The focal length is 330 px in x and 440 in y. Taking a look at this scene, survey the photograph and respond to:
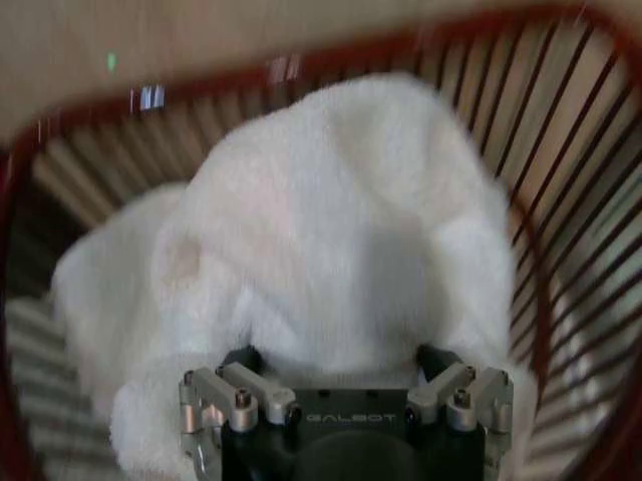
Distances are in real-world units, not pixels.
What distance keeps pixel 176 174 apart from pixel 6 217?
11.0 centimetres

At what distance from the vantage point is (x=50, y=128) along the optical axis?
23.5cm

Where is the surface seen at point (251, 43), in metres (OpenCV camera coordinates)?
(-0.051, -0.106, 0.226)

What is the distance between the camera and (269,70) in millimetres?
218

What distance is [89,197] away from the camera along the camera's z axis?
271mm

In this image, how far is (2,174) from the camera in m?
0.226

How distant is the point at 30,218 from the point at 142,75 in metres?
0.116

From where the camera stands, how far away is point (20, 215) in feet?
0.761

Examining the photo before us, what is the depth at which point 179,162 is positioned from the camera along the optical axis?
258 millimetres

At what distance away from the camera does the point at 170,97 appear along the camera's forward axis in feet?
0.735

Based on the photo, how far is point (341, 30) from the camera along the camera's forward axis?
0.220 m

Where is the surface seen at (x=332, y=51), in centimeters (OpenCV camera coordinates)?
(0.6, -9.6, 21.3)

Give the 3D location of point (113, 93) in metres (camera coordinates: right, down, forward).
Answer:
(-0.150, -0.082, 0.230)

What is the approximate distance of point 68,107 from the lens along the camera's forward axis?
23.2cm
